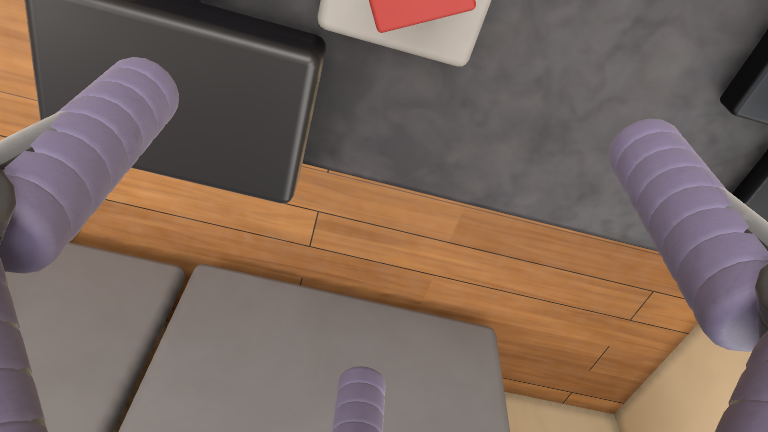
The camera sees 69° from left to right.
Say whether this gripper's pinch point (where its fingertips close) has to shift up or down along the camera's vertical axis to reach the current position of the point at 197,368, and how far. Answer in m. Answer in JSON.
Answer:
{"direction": "down", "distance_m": 0.353}

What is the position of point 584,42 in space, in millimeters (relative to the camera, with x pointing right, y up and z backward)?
(162, 141, -450)

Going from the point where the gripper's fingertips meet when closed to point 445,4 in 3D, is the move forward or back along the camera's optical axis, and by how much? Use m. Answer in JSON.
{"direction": "forward", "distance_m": 0.190}

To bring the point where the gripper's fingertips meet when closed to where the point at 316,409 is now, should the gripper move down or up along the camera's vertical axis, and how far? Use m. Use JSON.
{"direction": "down", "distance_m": 0.448}

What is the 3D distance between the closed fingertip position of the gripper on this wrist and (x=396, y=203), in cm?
134.5

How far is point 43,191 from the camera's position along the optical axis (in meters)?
0.073

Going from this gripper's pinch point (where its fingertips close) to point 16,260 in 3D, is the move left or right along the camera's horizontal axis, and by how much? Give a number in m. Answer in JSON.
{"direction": "left", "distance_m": 0.049}

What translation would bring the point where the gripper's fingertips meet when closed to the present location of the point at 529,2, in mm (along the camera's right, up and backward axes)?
(114, 169, -303)

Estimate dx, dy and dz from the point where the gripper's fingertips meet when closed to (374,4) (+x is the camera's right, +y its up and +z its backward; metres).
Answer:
(-0.005, 0.125, -0.192)

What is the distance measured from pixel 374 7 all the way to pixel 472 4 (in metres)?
0.057

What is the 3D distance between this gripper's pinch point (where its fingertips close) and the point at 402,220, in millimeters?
1379

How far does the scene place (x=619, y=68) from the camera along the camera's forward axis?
462 mm

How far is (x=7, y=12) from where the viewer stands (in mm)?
1211

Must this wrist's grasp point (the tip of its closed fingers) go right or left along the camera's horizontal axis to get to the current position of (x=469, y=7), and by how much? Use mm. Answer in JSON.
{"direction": "right", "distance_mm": 50}

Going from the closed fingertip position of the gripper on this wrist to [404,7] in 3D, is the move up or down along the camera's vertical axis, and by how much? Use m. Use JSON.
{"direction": "up", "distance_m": 0.123}

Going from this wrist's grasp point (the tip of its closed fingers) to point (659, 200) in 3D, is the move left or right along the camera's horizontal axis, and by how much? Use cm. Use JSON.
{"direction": "right", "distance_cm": 4.6}

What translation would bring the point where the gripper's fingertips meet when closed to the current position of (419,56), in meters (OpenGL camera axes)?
(0.030, 0.136, -0.334)

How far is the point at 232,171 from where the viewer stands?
1.584 feet
